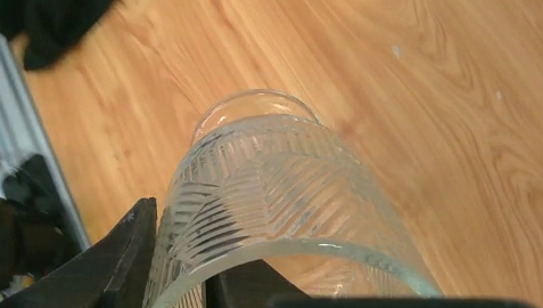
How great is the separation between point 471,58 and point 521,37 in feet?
0.117

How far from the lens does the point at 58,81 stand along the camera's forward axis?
539mm

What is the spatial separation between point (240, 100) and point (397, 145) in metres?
0.145

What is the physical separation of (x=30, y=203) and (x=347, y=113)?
35.8 cm

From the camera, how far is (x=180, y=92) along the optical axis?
0.483m

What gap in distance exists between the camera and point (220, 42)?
18.66 inches

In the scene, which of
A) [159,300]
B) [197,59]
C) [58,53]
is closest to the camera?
[159,300]

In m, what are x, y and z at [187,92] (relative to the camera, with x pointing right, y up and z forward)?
(-0.085, 0.061, 0.482)

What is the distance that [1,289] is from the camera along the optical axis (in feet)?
1.307

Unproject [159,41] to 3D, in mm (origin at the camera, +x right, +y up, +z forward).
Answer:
(-116, 117, 497)

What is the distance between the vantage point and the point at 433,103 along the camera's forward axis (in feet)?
1.336

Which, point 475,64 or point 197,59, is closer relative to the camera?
point 475,64

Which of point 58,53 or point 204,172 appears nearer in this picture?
point 204,172

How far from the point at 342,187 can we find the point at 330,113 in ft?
1.052

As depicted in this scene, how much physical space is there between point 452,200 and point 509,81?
9.7cm

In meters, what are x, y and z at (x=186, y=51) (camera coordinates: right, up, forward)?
(-0.087, 0.103, 0.486)

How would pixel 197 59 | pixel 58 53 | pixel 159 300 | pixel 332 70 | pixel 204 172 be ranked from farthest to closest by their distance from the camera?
pixel 58 53
pixel 197 59
pixel 332 70
pixel 204 172
pixel 159 300

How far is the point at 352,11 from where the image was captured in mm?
434

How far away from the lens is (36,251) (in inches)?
17.87

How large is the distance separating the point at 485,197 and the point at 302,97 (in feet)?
0.535

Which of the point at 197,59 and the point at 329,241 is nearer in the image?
the point at 329,241

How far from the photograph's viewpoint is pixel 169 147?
48.2cm

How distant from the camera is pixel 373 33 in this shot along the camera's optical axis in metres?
0.427
